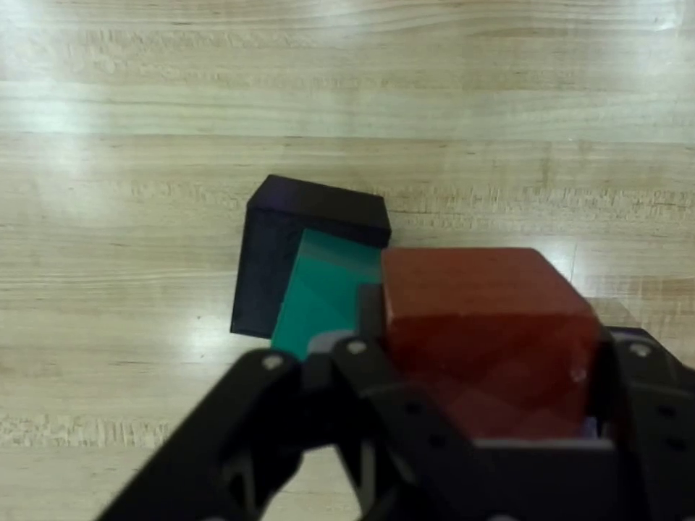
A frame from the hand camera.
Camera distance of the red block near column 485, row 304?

130 mm

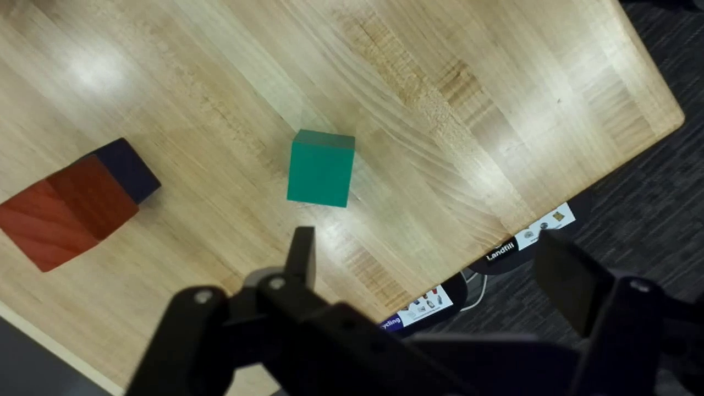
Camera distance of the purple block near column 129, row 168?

315 mm

